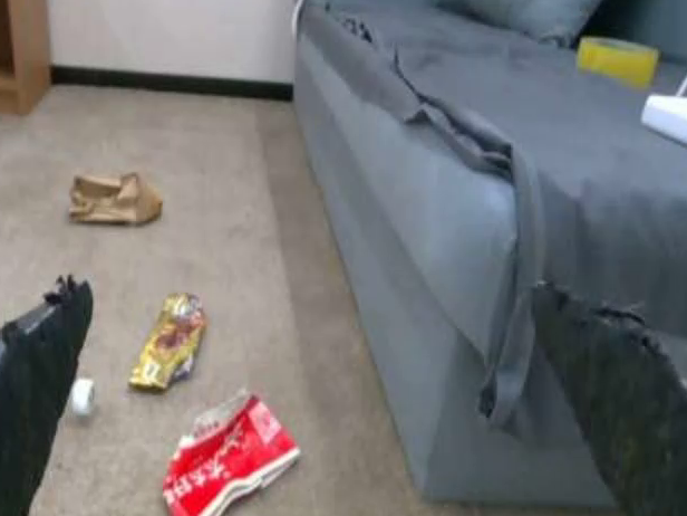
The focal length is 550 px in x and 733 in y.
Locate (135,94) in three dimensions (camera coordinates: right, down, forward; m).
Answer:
(-0.705, -0.415, 1.787)

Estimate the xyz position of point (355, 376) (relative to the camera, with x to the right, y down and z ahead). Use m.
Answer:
(0.015, 0.133, 0.807)

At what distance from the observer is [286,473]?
2.092 ft

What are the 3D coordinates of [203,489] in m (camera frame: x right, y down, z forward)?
(-0.155, 0.192, 0.574)

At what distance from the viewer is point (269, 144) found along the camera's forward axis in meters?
1.569

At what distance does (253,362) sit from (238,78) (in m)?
1.271

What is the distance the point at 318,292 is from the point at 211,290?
0.625 ft

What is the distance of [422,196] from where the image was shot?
0.598 m

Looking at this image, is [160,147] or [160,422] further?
[160,147]

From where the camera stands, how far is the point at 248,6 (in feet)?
6.016

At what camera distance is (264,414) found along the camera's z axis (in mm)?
656

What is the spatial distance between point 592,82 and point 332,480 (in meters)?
0.610

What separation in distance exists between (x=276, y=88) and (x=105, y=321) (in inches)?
49.38

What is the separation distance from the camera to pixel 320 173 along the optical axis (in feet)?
4.075

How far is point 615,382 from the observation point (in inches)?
4.23

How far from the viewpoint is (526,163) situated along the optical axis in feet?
1.650

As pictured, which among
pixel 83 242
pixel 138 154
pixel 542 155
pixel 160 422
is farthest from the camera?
pixel 138 154

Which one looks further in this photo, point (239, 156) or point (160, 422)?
point (239, 156)

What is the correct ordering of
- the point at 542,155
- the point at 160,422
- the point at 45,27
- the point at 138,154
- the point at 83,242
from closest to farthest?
1. the point at 542,155
2. the point at 160,422
3. the point at 83,242
4. the point at 138,154
5. the point at 45,27

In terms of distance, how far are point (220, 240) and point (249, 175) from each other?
31.2cm

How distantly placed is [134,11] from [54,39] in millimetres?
277

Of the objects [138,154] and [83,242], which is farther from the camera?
[138,154]

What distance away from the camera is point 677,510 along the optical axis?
0.306 ft
